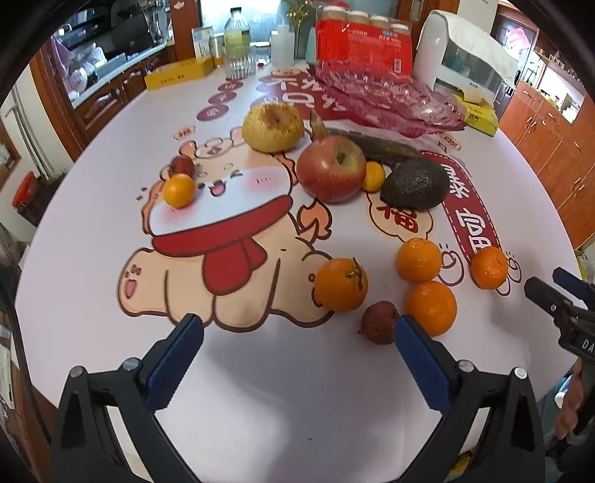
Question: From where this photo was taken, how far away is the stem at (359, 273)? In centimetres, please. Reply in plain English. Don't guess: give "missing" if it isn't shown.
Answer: From where the picture was taken, the stem at (359, 273) is about 15.0 centimeters away.

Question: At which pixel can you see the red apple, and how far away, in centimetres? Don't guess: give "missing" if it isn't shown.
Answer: (331, 168), 18.1 centimeters

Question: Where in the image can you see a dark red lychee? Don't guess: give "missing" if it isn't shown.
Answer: (378, 321)

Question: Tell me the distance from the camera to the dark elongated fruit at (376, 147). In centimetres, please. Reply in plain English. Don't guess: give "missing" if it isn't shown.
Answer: The estimated depth of the dark elongated fruit at (376, 147) from the camera is 23.6 centimeters.

